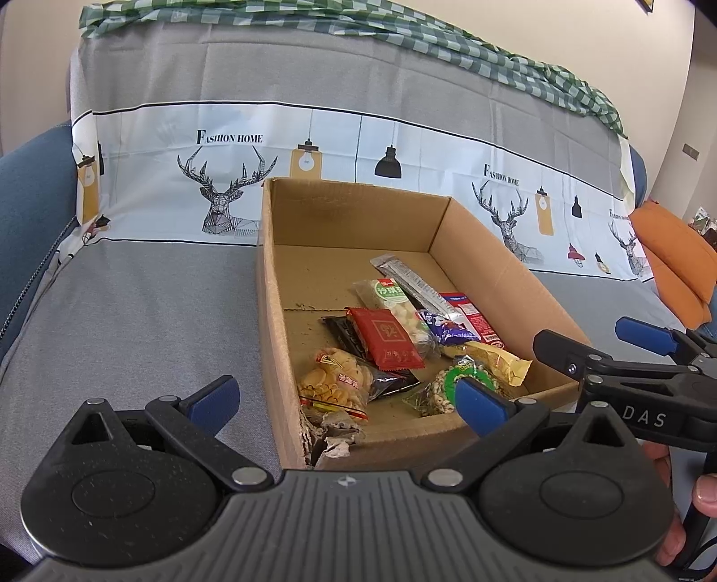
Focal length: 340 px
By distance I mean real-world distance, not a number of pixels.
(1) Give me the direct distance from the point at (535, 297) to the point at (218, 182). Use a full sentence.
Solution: The straight-line distance between the point at (535, 297) and the point at (218, 182) is 54.3 centimetres.
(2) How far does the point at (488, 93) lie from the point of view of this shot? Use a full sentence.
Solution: The point at (488, 93) lies at roughly 64.6 centimetres from the camera.
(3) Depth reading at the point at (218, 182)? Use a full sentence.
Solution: Relative to the camera, the point at (218, 182) sits at a depth of 55.2 centimetres.
